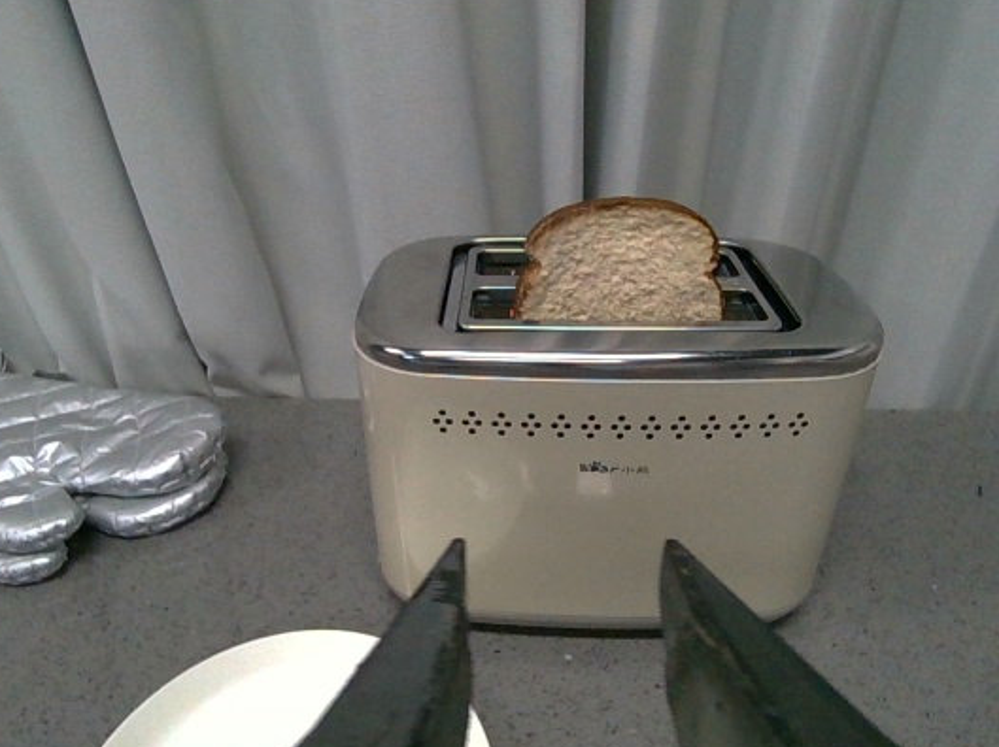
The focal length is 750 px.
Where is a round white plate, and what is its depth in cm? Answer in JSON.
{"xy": [210, 734], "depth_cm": 36.1}
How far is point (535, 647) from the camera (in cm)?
40.6
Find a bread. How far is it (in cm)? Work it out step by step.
Pixel: (609, 259)
Edges: (530, 259), (717, 263)
Size in pixels = √((717 − 530)² + (263 − 259)²) = 187 px
Actual size ≈ 8.5 cm
Depth = focal length × actual size ÷ size in pixels = 750 × 8.5 ÷ 187 = 34.1 cm
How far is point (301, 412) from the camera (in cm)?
61.1
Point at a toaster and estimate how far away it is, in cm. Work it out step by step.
Pixel: (563, 448)
Edges: (364, 431), (857, 435)
Size in pixels = √((857 − 364)² + (435 − 431)²) = 493 px
Actual size ≈ 22.9 cm
Depth = focal length × actual size ÷ size in pixels = 750 × 22.9 ÷ 493 = 34.8 cm
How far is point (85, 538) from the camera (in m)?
0.490
